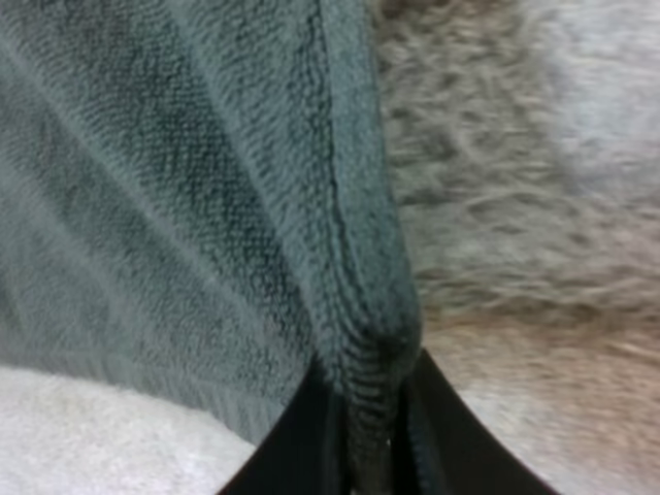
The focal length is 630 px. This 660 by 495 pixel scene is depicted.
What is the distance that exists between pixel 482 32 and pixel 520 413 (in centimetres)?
8.3

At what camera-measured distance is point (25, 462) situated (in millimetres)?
303

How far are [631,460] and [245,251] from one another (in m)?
0.09

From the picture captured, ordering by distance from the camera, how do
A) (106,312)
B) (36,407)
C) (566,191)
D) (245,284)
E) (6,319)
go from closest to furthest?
(566,191), (245,284), (106,312), (6,319), (36,407)

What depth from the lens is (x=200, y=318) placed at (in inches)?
6.45

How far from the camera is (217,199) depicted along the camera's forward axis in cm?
14.3

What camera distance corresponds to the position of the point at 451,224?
0.462 feet

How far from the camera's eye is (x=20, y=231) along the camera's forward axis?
0.20 metres

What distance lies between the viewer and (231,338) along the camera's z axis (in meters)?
0.16

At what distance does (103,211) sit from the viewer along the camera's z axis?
0.565 ft

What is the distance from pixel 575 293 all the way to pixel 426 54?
59 millimetres

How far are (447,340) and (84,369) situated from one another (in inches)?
5.12

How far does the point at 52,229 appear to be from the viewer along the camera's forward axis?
19.1cm

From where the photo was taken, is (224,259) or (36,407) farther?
(36,407)

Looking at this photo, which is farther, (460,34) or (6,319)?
(6,319)

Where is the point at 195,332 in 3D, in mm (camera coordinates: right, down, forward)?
(-38, 20, 167)

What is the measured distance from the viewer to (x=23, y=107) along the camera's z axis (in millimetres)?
174

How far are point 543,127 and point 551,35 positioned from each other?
0.02m

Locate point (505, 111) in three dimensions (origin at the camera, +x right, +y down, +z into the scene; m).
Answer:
(0.034, -0.029, 0.128)

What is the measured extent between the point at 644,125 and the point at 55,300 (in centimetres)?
17.7

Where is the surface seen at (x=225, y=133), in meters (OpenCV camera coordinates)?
(-0.024, -0.027, 0.136)

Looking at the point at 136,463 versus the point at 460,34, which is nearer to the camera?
the point at 460,34

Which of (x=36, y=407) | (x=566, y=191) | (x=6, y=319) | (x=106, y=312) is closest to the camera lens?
(x=566, y=191)
